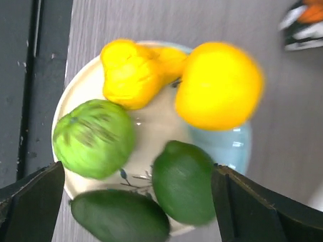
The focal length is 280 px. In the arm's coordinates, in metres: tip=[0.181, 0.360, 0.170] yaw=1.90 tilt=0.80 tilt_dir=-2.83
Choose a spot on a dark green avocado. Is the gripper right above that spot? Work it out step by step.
Dark green avocado: pixel (121, 220)
Going straight down, the gripper lands at: (136, 145)
Offset right in the picture ≈ -0.015 m
Offset up in the picture ≈ -0.065 m
Picture right, in the arm's axes = (cos(yaw), sin(yaw)) = (cos(1.90), sin(1.90)) = (-0.323, 0.946)
Picture up, in the arm's axes = (-sin(yaw), cos(yaw)) = (-0.946, -0.323)
Move = offset right · picture right + offset up · picture up = -0.015 · (-0.323, 0.946) + (-0.065) · (-0.946, -0.323) = (0.066, 0.007) m
Goal = tip + move = (0.181, 0.360) + (0.066, 0.007) = (0.247, 0.367) m
Distance to move = √(0.066² + 0.007²) = 0.066 m
Lined up (within 0.02 m)? 0.066 ≥ 0.02, so no
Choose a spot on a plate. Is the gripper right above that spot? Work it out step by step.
Plate: pixel (228, 147)
Going straight down, the gripper lands at: (136, 145)
Offset right in the picture ≈ 0.099 m
Offset up in the picture ≈ -0.001 m
Picture right, in the arm's axes = (cos(yaw), sin(yaw)) = (cos(1.90), sin(1.90)) = (-0.323, 0.946)
Picture up, in the arm's axes = (-sin(yaw), cos(yaw)) = (-0.946, -0.323)
Move = offset right · picture right + offset up · picture up = 0.099 · (-0.323, 0.946) + (-0.001) · (-0.946, -0.323) = (-0.031, 0.094) m
Goal = tip + move = (0.181, 0.360) + (-0.031, 0.094) = (0.150, 0.454) m
Distance to move = √((-0.031)² + 0.094²) = 0.099 m
Lined up (within 0.02 m)? 0.099 ≥ 0.02, so no
